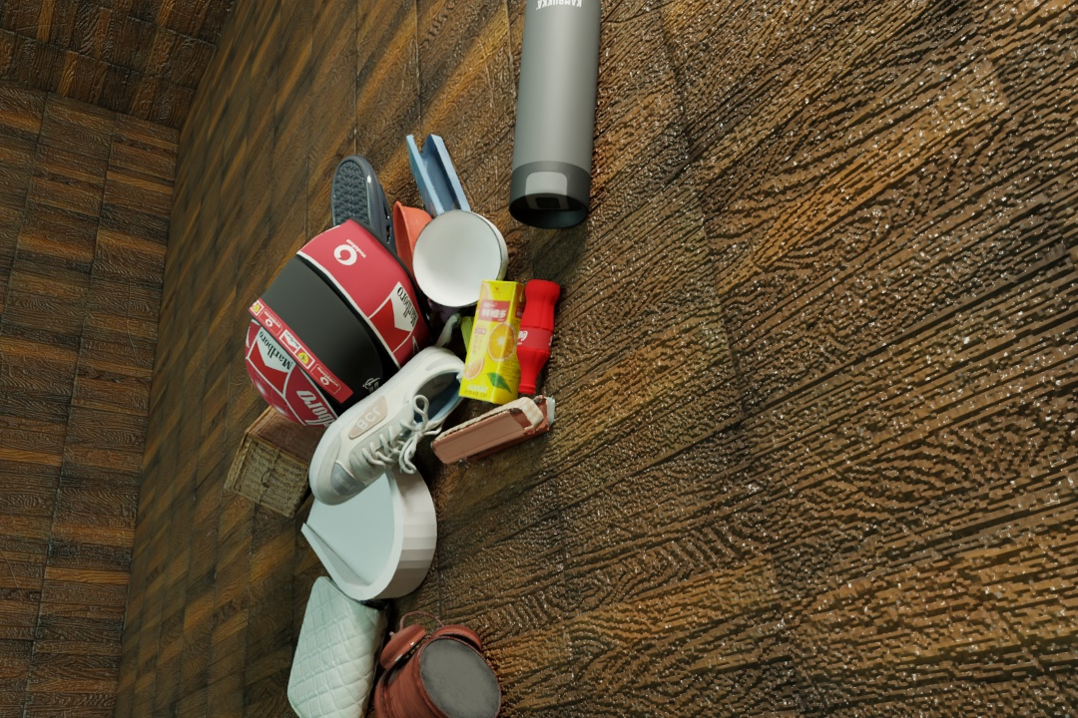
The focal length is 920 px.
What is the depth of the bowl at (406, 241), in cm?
123.4
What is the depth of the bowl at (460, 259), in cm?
108.8
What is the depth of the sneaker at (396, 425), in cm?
108.9
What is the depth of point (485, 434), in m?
0.977
